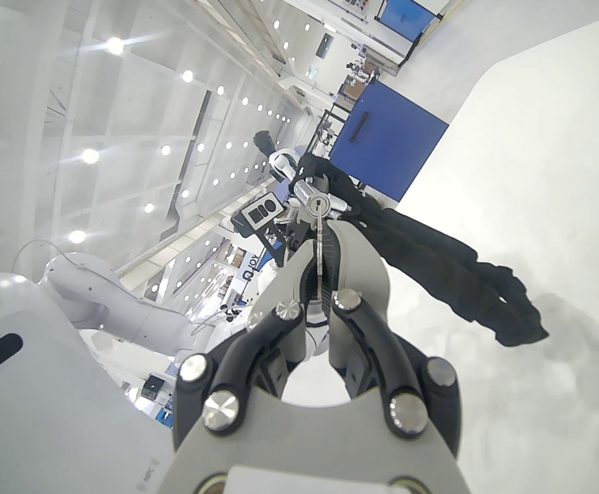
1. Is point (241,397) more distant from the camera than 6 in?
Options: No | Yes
No
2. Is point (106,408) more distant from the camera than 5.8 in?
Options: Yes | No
Yes
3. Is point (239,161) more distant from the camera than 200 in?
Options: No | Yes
Yes
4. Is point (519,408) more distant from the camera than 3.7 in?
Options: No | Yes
Yes
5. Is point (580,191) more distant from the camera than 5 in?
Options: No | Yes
Yes
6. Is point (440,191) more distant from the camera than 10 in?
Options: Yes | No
Yes
